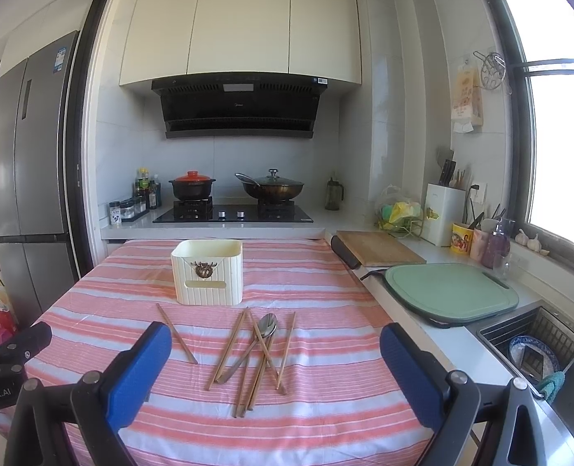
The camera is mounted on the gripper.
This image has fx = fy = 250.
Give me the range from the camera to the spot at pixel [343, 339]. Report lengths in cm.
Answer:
Roughly 45.8 centimetres from the viewpoint.
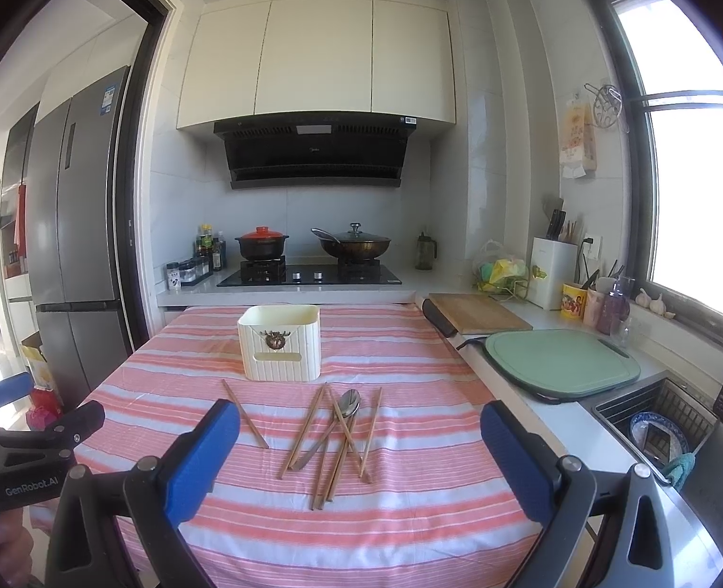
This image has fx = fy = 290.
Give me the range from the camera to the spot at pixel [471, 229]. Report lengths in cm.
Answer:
Roughly 111.1 centimetres from the viewpoint.
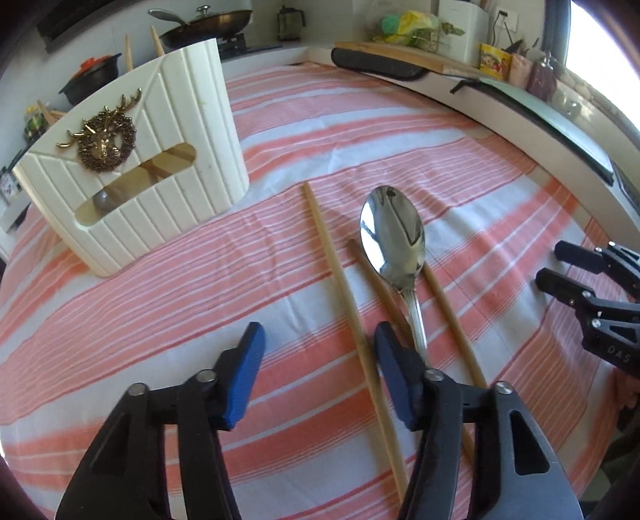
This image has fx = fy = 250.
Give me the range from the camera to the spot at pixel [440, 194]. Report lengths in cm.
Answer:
Roughly 17.7 centimetres from the viewpoint.
